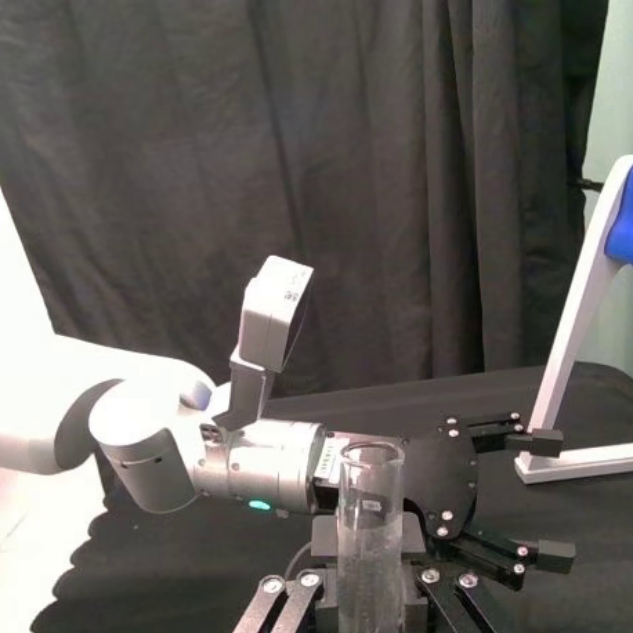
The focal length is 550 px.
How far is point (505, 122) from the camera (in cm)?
75.0
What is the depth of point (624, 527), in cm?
42.4
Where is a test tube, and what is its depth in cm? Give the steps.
Location: (372, 483)
Endpoints: (338, 541), (401, 542)
Apparent size = sqrt((401 - 338)^2 + (542 - 541)^2) = 63 px
Real size ≈ 1.6 cm
Distance from the camera = focal length * real size / apparent size = 550 * 1.6 / 63 = 14.0 cm
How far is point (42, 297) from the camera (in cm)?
118.3
